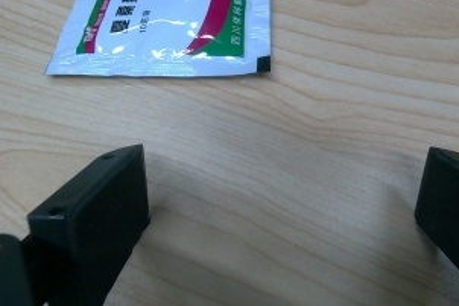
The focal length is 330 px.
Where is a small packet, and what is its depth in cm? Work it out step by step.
Position in the image: (164, 20)
Edge pixels: (67, 21), (269, 21)
Apparent size = 269 - 67 = 202 px
Real size ≈ 8.4 cm
Distance = focal length · real size / apparent size = 330 · 8.4 / 202 = 13.7 cm
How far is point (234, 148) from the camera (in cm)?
11.3
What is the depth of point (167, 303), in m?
0.094
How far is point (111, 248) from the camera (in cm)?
7.2
